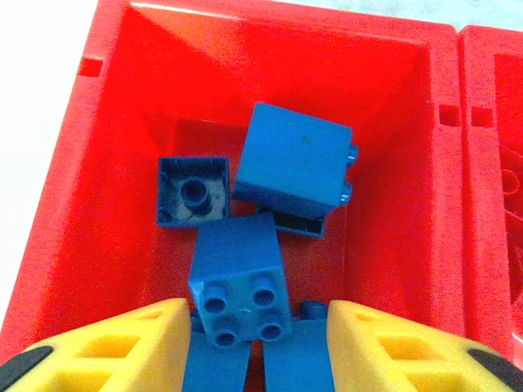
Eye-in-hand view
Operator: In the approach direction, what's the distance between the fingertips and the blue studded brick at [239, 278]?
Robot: 13 mm.
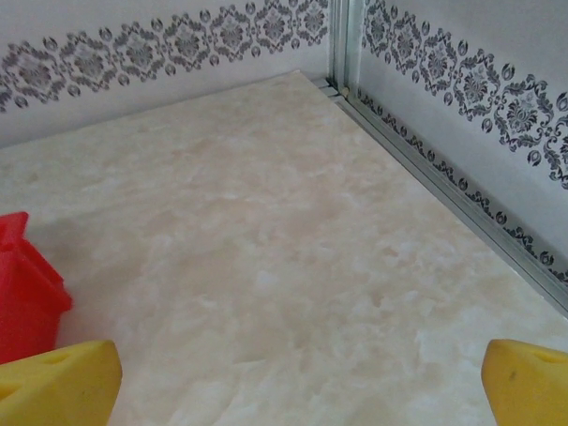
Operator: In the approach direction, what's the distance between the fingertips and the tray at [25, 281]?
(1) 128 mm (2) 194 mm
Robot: (1) 128 mm
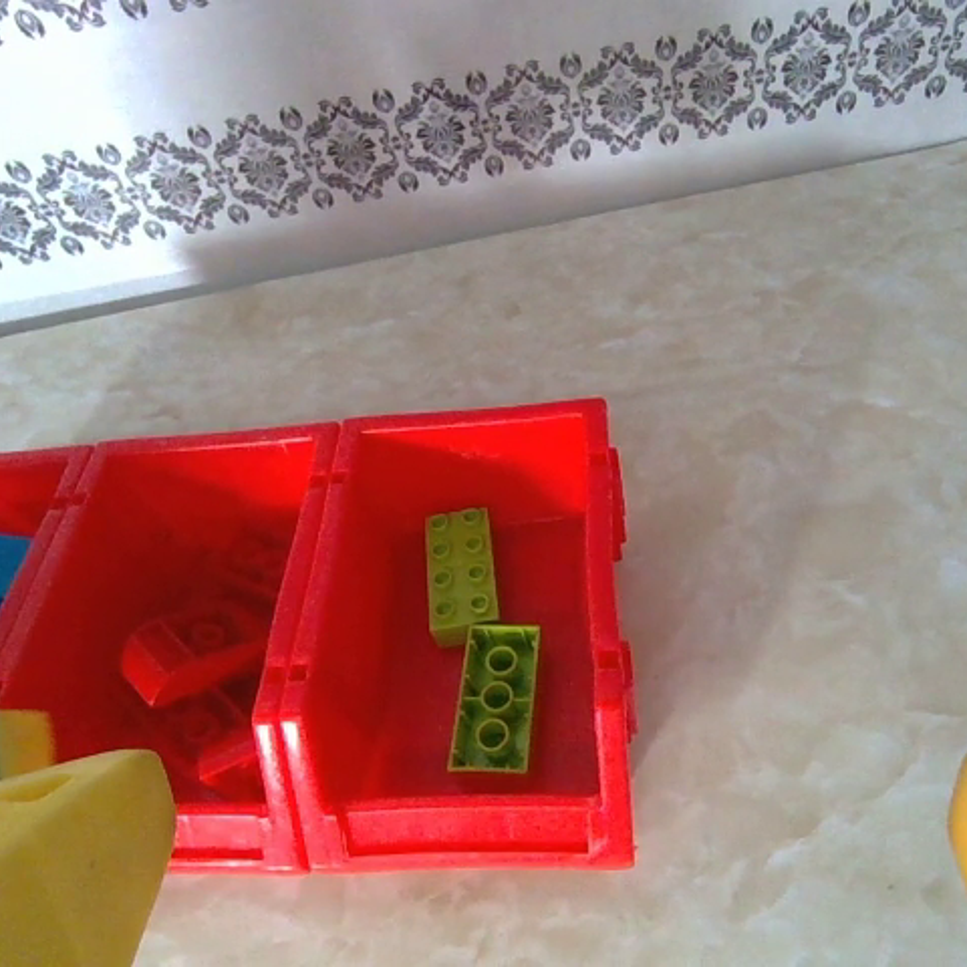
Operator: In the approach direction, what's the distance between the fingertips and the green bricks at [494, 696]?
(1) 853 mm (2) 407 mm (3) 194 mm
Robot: (3) 194 mm
